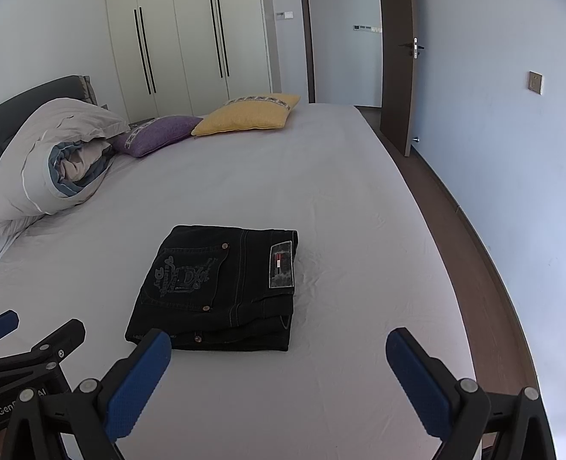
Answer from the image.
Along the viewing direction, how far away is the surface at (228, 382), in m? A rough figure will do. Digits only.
0.27
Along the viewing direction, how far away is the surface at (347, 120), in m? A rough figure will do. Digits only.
1.08
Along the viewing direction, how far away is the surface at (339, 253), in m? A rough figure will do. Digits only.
0.44
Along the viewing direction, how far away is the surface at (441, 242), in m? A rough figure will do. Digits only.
1.22
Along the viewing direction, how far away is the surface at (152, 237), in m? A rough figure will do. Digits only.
0.52
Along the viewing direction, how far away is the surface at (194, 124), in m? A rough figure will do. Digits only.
1.11
